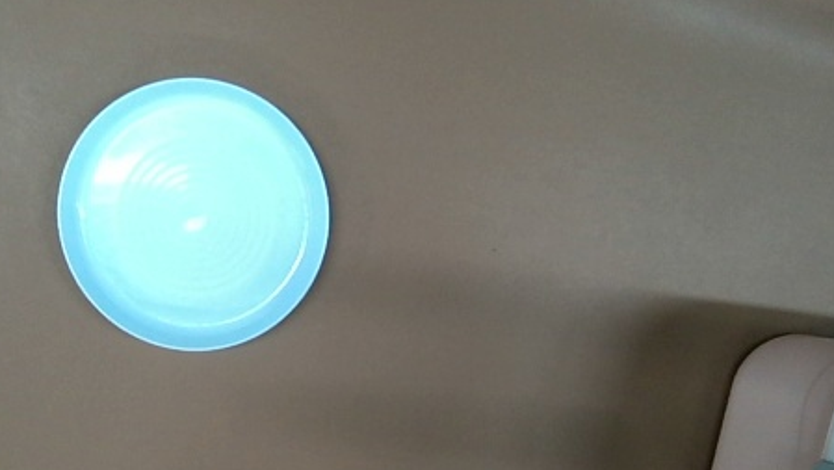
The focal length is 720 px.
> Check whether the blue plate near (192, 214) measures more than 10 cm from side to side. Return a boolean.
True
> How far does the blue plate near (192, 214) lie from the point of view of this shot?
50.6 cm
